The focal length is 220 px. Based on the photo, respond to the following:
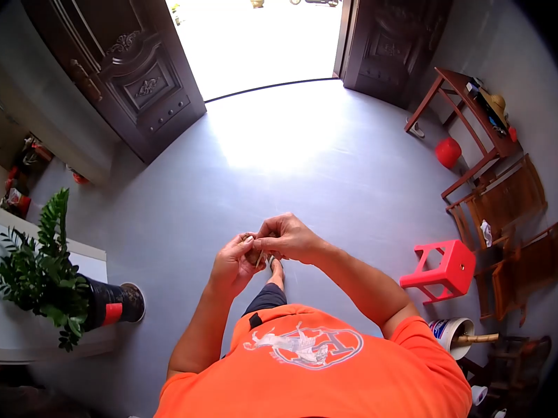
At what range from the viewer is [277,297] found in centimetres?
80.7

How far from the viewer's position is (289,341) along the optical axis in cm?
32.1

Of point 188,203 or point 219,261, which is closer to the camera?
point 219,261

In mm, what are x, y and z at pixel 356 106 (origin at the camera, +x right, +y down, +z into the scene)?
(747, -965, 1769)

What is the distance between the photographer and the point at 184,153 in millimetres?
1753

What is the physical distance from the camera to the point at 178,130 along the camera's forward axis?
5.714 ft

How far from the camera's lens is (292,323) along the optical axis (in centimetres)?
39.3

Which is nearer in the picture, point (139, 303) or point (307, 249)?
point (307, 249)

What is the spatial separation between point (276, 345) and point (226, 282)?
5.96 inches

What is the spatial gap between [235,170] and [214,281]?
1.58m

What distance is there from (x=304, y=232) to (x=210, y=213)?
1314 mm

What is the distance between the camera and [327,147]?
166.9 centimetres

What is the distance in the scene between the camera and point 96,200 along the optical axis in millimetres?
1509

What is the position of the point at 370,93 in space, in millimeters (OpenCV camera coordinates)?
(1047, -1286, 1994)

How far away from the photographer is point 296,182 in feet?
5.52

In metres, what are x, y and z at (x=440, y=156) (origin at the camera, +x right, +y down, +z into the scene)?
(1.674, -0.537, 1.701)

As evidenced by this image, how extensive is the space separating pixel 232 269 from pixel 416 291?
153.9 centimetres

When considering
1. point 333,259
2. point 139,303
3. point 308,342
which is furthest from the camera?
point 139,303

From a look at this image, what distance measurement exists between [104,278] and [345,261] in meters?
1.90

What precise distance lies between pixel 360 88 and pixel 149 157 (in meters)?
2.31

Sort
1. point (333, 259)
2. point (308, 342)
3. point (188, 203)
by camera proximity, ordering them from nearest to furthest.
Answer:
1. point (308, 342)
2. point (333, 259)
3. point (188, 203)

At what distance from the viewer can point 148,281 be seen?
4.384 feet
